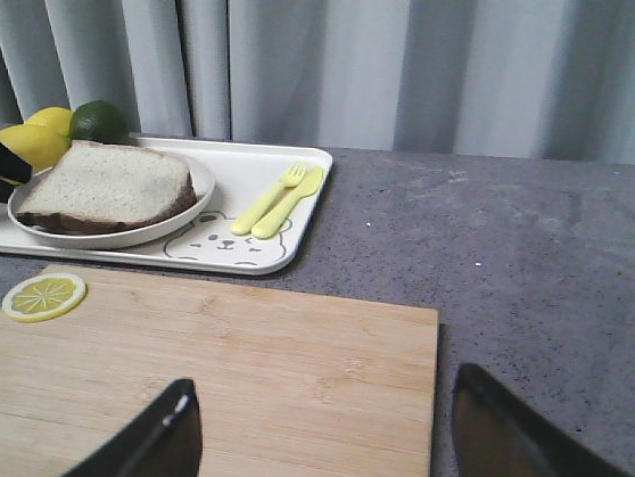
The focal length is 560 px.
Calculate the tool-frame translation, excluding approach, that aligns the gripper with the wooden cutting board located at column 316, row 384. left by 0.006m, down by 0.128m
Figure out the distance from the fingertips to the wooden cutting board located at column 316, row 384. 0.244m
